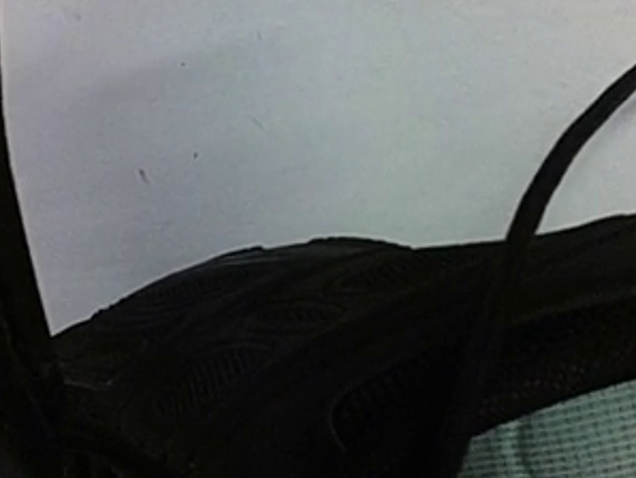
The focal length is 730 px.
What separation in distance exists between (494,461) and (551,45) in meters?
0.108

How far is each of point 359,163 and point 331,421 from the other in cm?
11.9

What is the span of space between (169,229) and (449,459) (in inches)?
6.52

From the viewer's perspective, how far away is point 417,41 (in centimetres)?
20.0

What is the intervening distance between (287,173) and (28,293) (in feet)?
0.521

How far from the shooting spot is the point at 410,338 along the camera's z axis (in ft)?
0.338

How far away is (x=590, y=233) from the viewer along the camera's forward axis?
0.112m

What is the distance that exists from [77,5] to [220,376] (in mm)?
207

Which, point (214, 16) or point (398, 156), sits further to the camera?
point (214, 16)

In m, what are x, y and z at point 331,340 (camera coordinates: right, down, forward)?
(0.002, 0.016, 0.115)

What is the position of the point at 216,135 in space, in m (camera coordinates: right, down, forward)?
(-0.033, -0.033, 0.234)

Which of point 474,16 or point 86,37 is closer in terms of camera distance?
point 474,16

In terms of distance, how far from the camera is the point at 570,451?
0.129 meters

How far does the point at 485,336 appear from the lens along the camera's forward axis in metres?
0.095

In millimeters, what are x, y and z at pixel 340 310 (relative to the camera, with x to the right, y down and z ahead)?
(4, 12, 127)

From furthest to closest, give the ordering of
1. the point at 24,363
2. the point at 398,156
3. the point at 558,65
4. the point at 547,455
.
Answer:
1. the point at 398,156
2. the point at 558,65
3. the point at 547,455
4. the point at 24,363

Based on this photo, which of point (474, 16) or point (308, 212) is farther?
point (308, 212)

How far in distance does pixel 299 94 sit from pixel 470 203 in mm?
65

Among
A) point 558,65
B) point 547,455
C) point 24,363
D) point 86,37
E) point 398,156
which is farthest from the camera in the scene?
point 86,37

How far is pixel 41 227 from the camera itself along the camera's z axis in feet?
0.907

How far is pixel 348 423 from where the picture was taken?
97mm

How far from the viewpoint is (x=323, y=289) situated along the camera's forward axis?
142mm

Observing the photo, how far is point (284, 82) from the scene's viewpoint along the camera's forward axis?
222 mm
